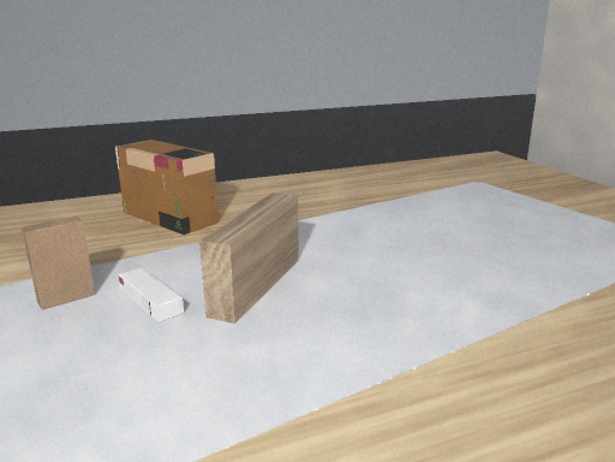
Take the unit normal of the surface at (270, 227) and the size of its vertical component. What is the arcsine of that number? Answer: Approximately 0°.
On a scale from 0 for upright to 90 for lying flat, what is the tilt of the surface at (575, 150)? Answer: Approximately 0°.
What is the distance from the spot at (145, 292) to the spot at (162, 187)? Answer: Approximately 15 cm.
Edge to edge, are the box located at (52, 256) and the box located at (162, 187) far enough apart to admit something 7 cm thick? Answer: Yes.
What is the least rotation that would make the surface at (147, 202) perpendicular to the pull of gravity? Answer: Approximately 90°.
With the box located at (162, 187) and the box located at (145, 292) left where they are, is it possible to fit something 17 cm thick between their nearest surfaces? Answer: No.
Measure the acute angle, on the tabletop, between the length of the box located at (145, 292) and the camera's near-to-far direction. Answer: Approximately 40°.
